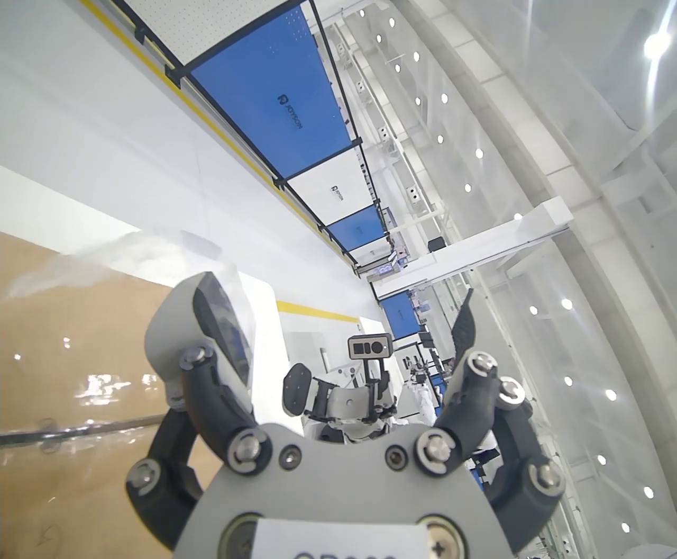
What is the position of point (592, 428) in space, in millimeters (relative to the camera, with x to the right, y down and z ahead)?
(5503, 3313, 5109)

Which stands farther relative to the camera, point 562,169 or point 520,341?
point 520,341

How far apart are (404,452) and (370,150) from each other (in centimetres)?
757.3

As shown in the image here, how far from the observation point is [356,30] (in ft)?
22.363

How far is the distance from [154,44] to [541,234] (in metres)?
5.967

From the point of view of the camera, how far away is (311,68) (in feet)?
6.488

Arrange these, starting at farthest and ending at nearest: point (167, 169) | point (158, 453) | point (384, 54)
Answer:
point (384, 54) > point (167, 169) > point (158, 453)

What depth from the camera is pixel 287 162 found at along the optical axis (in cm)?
276.0

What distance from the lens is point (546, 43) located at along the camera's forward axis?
3.892m

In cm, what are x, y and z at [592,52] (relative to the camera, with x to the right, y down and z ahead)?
(371.0, -340.3, 319.9)

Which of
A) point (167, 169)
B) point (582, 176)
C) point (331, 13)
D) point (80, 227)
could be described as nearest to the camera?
point (80, 227)

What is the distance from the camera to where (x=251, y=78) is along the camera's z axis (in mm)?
1922

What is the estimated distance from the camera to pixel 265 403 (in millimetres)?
556

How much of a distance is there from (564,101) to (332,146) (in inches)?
181.58

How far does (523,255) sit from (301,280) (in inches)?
223.15

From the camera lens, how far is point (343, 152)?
9.334ft

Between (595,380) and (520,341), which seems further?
(520,341)

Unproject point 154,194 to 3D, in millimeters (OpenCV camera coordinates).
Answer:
(-989, -443, 1271)

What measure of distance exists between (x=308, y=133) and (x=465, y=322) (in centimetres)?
287.2

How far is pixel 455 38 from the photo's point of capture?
17.235 ft

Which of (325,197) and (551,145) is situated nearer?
(325,197)

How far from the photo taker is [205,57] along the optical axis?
1.702 meters

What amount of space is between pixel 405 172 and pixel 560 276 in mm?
4428
